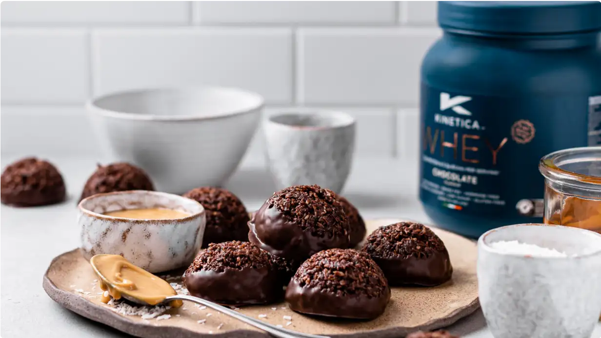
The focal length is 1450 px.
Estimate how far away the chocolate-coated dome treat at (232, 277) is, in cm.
90.7
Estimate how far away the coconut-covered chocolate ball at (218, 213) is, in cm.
99.6
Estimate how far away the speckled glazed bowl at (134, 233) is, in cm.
95.2
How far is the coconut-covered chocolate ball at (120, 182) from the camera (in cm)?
107.3
